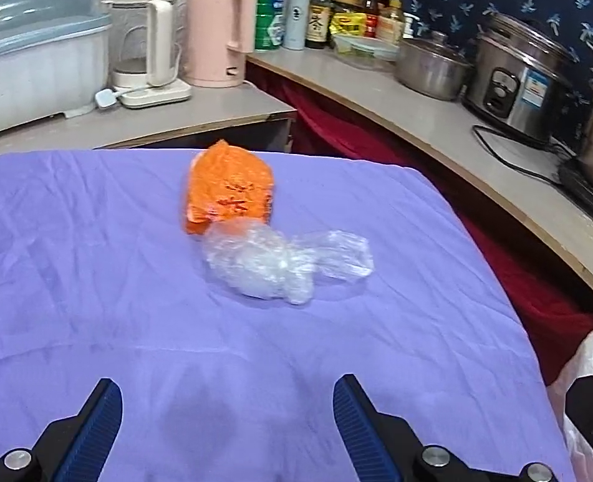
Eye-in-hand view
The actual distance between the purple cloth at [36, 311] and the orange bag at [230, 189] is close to 8.5 inches.
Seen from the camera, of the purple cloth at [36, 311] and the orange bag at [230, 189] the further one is the orange bag.
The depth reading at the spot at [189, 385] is 9.5 inches.
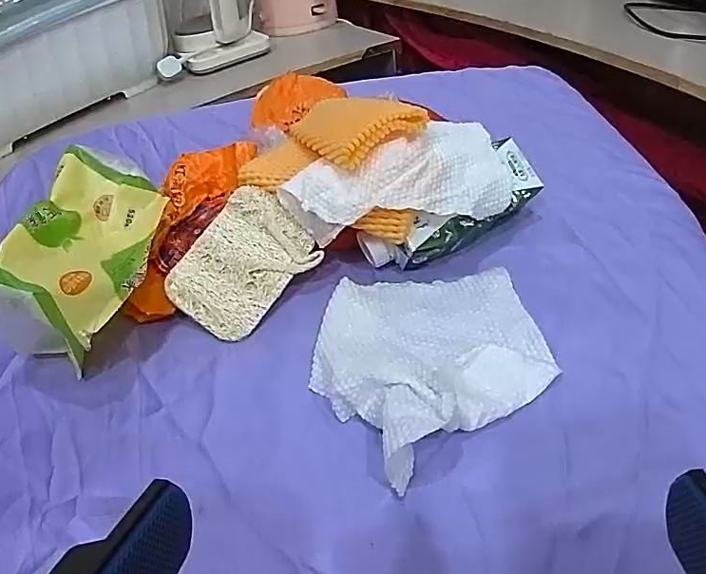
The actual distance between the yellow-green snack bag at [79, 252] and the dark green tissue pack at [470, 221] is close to 9.9 inches.
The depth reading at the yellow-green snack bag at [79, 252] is 13.1 inches.
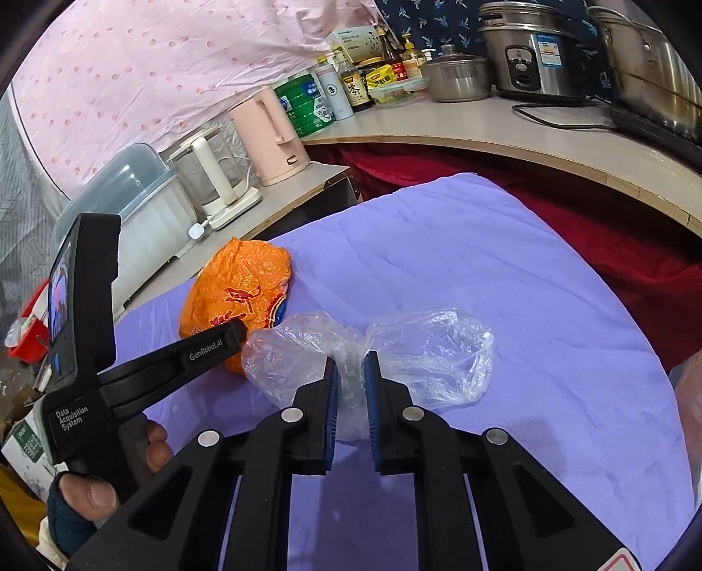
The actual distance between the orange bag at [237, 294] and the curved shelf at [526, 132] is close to 16.5 inches.
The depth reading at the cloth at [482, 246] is 8.2 inches.
